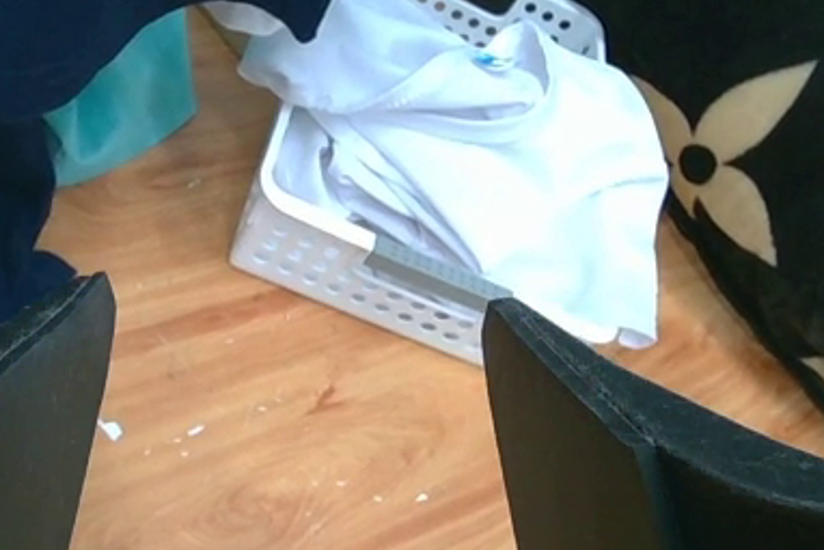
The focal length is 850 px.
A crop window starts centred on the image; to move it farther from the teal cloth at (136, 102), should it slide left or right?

right

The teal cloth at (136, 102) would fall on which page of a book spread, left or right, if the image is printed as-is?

left

